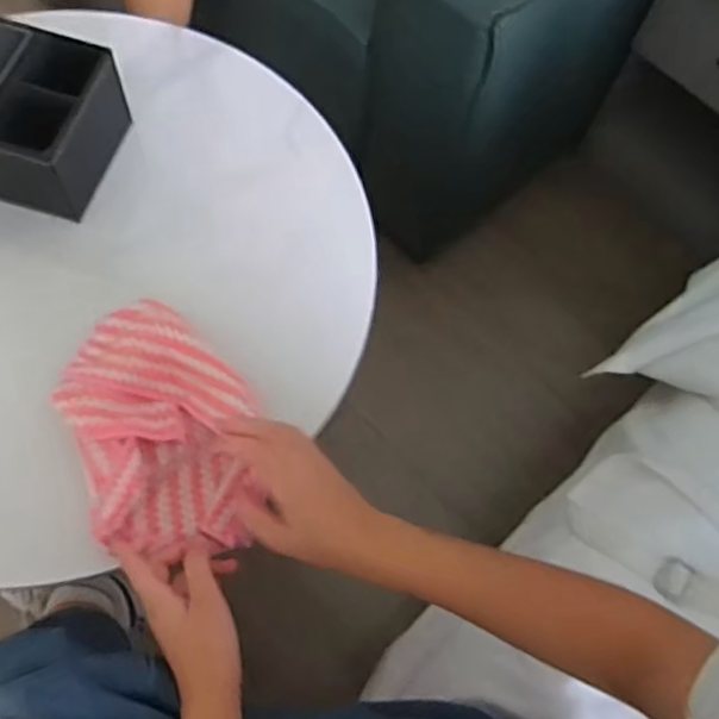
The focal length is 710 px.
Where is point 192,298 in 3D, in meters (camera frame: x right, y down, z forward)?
(-0.191, -0.070, 0.817)

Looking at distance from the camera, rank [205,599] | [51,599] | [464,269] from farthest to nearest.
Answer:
[464,269] → [51,599] → [205,599]

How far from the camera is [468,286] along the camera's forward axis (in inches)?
50.01

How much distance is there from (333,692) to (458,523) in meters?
0.30

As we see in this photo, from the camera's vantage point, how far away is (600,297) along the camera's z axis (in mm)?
1191

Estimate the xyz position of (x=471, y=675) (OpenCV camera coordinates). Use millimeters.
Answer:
(94, 265, 600)

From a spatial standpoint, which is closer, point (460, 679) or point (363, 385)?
point (460, 679)

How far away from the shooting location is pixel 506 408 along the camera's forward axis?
1181 millimetres

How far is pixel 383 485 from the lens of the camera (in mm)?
1158

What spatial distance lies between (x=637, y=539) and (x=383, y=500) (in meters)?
0.59

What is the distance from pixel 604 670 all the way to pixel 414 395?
800 mm

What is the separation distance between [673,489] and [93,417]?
480 millimetres

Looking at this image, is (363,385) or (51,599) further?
(363,385)

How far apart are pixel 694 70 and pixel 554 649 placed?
92.2cm

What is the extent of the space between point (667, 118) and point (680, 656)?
944 millimetres

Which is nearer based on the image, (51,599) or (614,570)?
(614,570)

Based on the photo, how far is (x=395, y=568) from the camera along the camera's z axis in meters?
0.48

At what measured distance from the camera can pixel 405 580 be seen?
47.9 cm

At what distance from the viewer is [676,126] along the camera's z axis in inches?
43.32

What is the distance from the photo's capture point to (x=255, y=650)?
39.97 inches

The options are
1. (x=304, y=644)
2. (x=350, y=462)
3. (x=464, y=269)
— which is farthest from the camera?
(x=464, y=269)

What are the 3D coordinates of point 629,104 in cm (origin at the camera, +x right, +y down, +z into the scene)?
(43.0, -40.7, 113.9)

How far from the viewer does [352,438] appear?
1.19 metres
